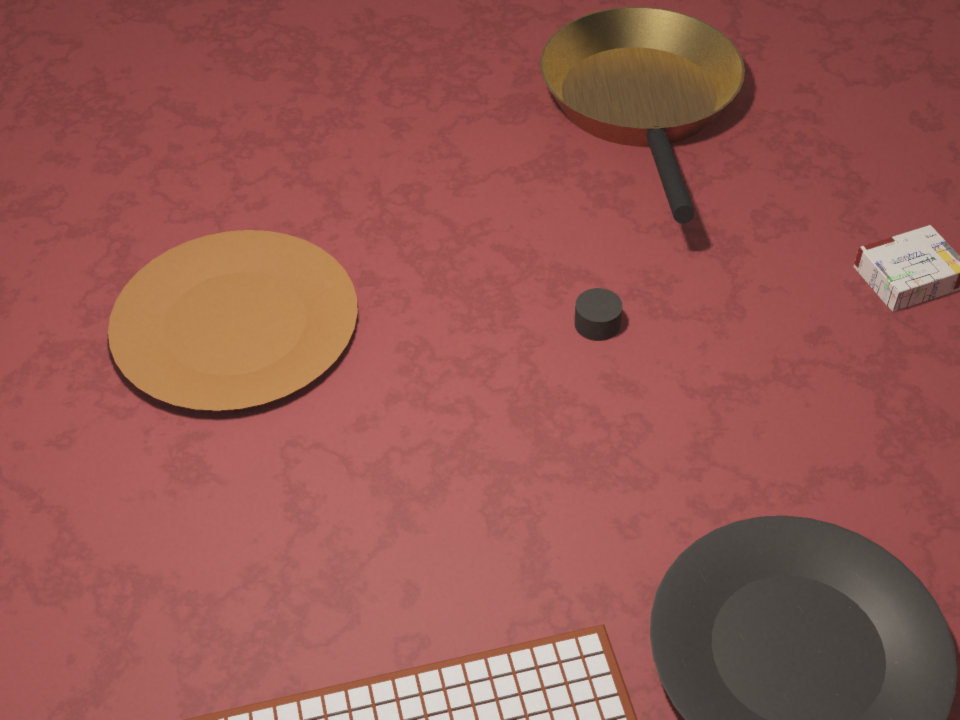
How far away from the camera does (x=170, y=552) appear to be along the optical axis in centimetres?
112.9

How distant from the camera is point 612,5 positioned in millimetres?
1678

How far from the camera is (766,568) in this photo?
1103 millimetres

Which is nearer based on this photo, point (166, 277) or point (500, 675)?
point (500, 675)

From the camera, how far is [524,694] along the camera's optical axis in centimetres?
102.0

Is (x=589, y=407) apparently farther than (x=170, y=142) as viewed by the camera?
No

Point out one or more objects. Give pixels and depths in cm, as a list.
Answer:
- box [910, 267]: 130.9 cm
- pan [643, 82]: 156.1 cm

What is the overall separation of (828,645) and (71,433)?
71.0 centimetres

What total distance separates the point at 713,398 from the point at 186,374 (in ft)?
1.676

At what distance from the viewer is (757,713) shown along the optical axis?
1018 millimetres

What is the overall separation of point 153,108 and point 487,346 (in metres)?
0.558

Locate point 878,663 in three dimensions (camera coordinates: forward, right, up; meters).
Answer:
(1.045, 0.323, -0.246)

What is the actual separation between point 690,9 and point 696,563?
0.854m

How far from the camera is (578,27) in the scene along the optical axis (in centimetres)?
158.2

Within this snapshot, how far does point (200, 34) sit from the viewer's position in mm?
1647

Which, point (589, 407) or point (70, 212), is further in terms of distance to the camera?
point (70, 212)

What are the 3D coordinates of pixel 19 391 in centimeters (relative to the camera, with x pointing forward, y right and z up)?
(125.5, -44.8, -3.1)

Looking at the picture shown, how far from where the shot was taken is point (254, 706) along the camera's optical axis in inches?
40.02
